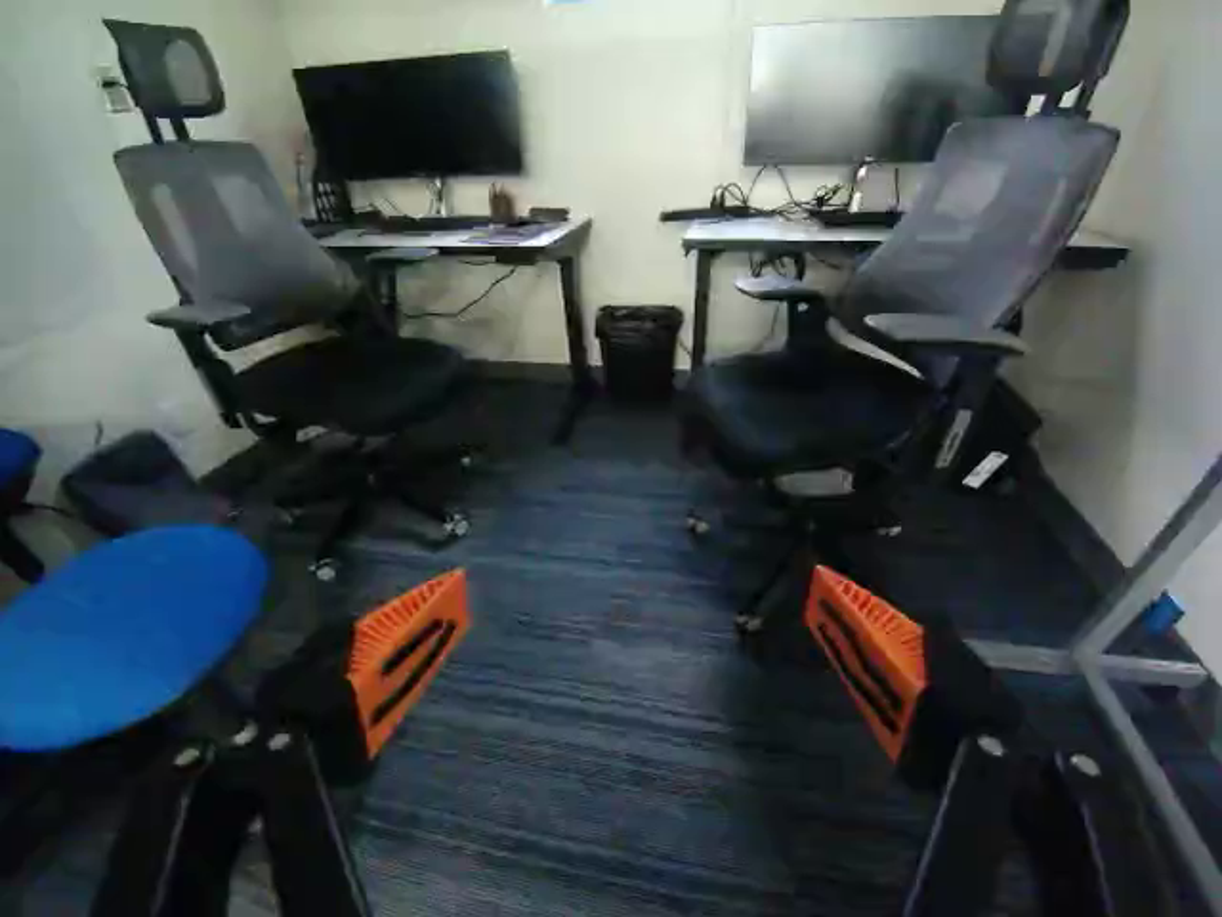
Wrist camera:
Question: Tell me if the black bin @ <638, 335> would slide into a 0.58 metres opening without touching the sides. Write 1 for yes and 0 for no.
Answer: 1

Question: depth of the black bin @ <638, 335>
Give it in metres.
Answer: The black bin @ <638, 335> lies at roughly 1.90 metres from the camera.

